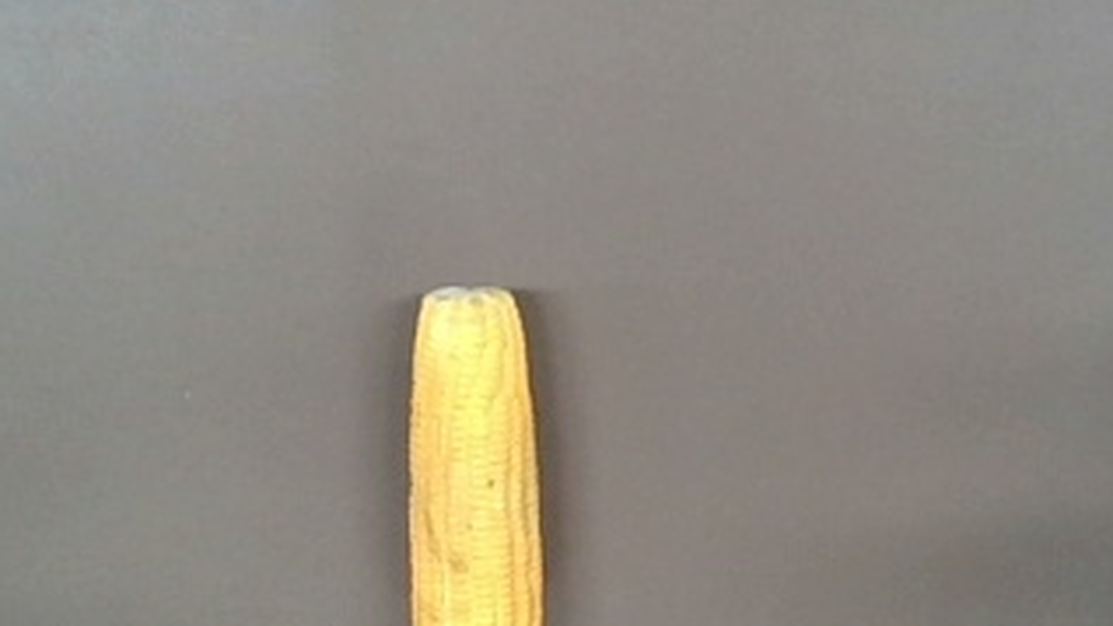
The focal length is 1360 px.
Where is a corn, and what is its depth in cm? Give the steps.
Location: (481, 554)
Endpoints: (411, 486), (537, 486)
Size in pixels = 537 - 411 = 126 px
Actual size ≈ 4.8 cm
Depth = focal length * actual size / size in pixels = 1360 * 4.8 / 126 = 51.8 cm
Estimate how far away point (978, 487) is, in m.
0.55
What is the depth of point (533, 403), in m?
0.55
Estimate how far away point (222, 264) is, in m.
0.54
